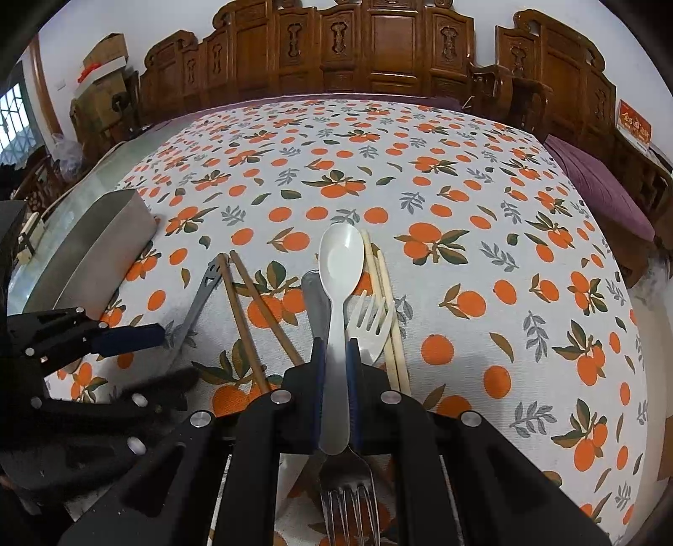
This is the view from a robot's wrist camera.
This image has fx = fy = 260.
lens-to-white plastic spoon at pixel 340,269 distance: 0.182 m
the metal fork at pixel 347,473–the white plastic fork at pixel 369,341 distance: 0.079 m
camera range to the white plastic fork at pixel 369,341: 0.152 m
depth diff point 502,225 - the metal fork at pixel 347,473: 0.098 m
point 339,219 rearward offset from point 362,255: 0.034 m
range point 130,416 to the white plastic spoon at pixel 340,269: 0.159 m
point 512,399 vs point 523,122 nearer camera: Point 512,399
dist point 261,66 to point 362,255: 1.371 m
